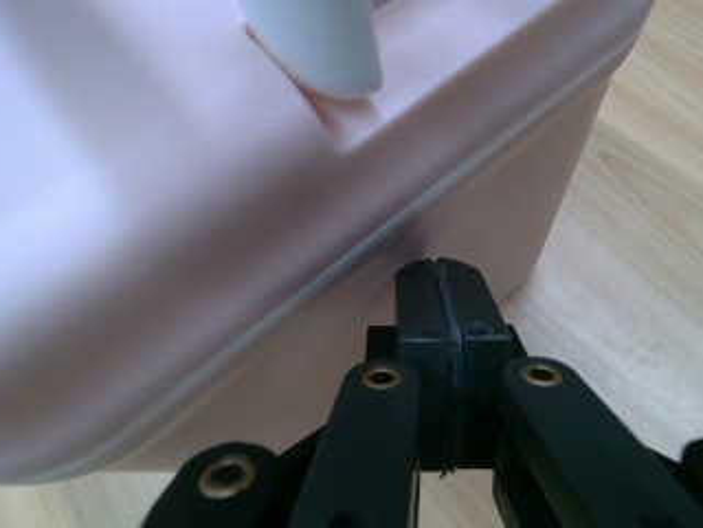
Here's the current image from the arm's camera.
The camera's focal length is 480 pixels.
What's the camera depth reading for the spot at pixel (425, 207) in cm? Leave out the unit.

8.5

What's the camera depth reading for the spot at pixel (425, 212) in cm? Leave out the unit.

8.6

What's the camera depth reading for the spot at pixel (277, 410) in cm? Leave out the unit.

10.9

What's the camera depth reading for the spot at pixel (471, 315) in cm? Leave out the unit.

7.9

